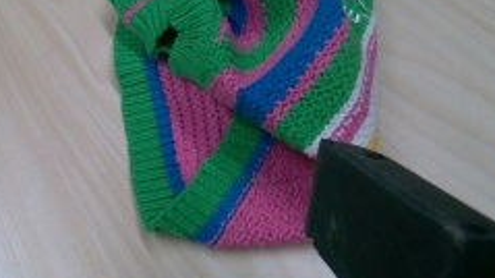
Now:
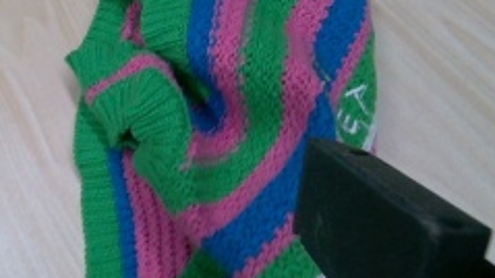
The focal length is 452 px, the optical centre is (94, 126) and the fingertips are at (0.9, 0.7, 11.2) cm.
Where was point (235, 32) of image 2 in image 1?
out of view
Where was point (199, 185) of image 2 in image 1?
[232, 55]
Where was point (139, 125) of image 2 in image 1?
[177, 16]
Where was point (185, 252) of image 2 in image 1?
[218, 135]
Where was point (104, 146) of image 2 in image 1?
[141, 57]
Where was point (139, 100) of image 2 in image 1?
out of view
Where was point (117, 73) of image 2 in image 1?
out of view
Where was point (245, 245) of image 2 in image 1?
[274, 91]
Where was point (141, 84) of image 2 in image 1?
out of view
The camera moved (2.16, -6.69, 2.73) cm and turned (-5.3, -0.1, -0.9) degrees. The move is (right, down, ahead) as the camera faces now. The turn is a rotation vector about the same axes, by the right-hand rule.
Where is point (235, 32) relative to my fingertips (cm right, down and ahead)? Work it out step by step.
In image 1: out of view, so can't triangulate
Depth by eye: about 17.4 cm
Right of the camera = (x - centre x) * depth / focal length = (235 - 94) * 17.4 / 452 = 5.4 cm
Down from the camera = (y - centre y) * depth / focal length = (32 - 126) * 17.4 / 452 = -3.6 cm
From the fingertips = (right, down, depth) - fingertips = (5.4, -3.6, 17.4) - (0.9, 0.7, 11.2) = (4.5, -4.3, 6.2) cm
If I closed now, would that point be between the fingertips? no
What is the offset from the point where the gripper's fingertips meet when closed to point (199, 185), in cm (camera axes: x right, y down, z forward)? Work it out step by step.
In image 1: (232, 55)
Lens distortion: small
Without the rotation = (232, 55) rotated by (5.3, 0.1, 0.9) degrees = (237, 14)
Shift in y = 14 - 185 = -171 px
Pixels from centre = 14 - 126 = -112 px
Depth = (focal length * move down - pixels from centre * move ahead) / shift = (452 * (-6.69) - (-112) * 2.73) / (-171) = (-3023.88 - (-305.76)) / (-171) = -2718.12 / (-171) = 15.9 cm
Right of the camera = (x - centre x) * depth / focal length = (199 - 94) * 15.9 / 452 = 3.7 cm
Down from the camera = (y - centre y) * depth / focal length = (185 - 126) * 15.9 / 452 = 2.1 cm
From the fingertips = (right, down, depth) - fingertips = (3.7, 2.1, 15.9) - (0.9, 0.7, 11.2) = (2.8, 1.4, 4.7) cm
If I closed now, would that point be between the fingertips? no
